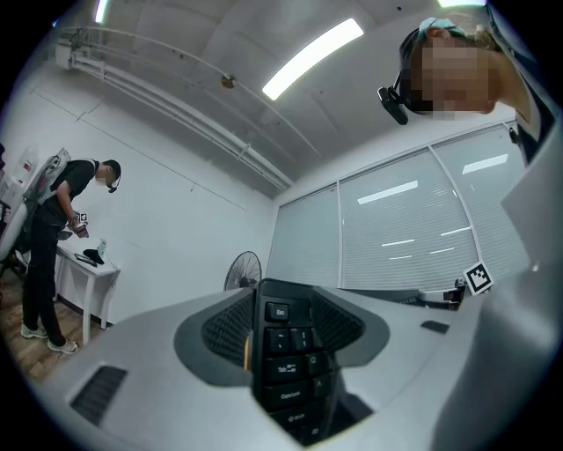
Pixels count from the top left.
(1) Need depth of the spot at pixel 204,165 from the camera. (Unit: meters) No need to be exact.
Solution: 1.10 m
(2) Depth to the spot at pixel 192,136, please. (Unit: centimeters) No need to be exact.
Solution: 103 cm
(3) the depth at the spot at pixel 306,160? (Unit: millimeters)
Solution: 1571 mm
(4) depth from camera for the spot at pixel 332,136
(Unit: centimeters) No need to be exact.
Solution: 136 cm
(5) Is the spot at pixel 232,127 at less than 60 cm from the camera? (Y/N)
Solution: N
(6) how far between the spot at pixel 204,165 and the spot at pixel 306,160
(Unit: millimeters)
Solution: 1177 mm
